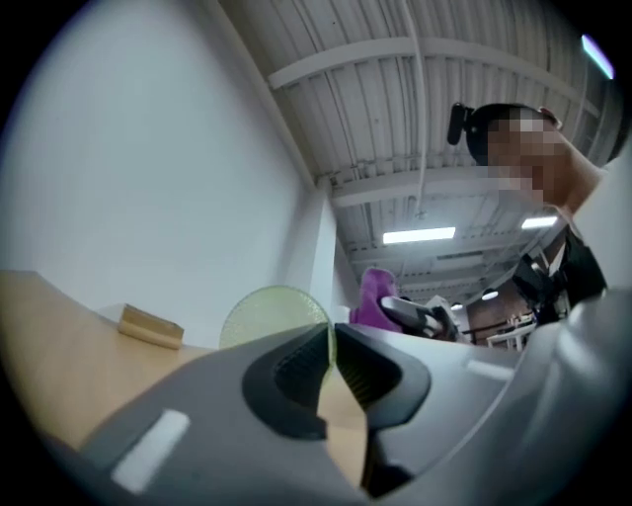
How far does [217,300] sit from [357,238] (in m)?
2.748

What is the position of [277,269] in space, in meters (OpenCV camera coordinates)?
(-0.353, 0.146, 1.125)

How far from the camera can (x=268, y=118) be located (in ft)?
3.390

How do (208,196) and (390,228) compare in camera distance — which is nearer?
(208,196)

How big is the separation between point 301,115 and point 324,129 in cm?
30.1

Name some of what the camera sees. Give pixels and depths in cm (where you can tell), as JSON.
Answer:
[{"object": "mug", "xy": [269, 314]}, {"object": "cloth", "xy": [371, 295], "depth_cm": 19.2}]

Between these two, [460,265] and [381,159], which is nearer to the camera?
[381,159]

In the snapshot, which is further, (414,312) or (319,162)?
(319,162)

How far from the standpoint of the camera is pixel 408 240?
2.053 meters

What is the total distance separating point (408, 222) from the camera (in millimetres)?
2468

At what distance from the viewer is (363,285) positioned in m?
0.212

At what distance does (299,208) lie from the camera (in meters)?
1.518

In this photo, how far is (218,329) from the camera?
61.0 cm

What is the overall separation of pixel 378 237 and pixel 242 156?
271.6 centimetres

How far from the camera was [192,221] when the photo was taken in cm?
55.1

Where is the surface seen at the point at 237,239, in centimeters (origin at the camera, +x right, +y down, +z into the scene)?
(-50.4, -6.4, 80.1)

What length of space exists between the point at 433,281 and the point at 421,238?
220.4 centimetres

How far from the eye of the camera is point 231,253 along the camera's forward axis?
0.756 metres
